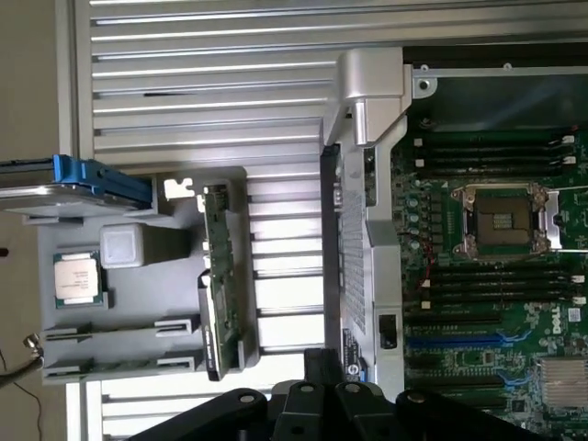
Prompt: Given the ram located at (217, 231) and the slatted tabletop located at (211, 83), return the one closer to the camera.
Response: the ram

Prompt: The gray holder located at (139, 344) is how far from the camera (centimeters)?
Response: 36.5 centimeters

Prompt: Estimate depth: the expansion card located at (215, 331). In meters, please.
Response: 0.294 meters

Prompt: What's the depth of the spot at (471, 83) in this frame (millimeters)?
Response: 230 millimeters

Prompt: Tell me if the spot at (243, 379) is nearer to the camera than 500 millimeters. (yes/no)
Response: yes

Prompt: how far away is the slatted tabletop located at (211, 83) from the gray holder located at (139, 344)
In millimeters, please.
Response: 283 millimeters

